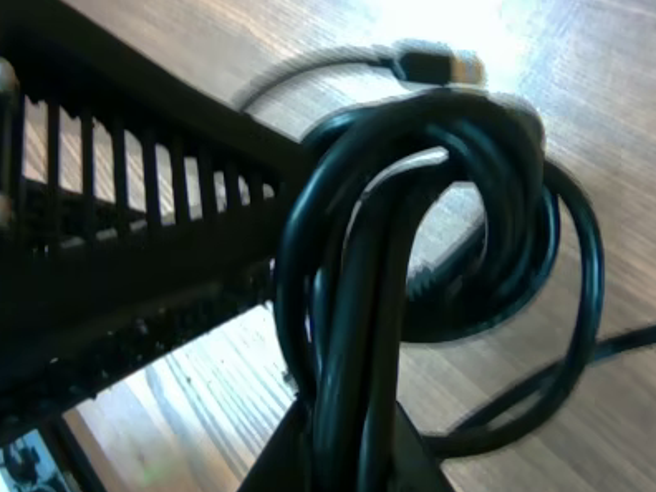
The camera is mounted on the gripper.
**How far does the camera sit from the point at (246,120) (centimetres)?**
9.9 centimetres.

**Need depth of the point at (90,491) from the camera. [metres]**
Around 0.426 metres.

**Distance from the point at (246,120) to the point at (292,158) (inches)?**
That's roughly 0.4 inches.

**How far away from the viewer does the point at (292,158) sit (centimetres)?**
10.2 centimetres from the camera.

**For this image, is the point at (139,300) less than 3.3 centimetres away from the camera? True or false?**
False.

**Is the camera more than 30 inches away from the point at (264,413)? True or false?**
False.

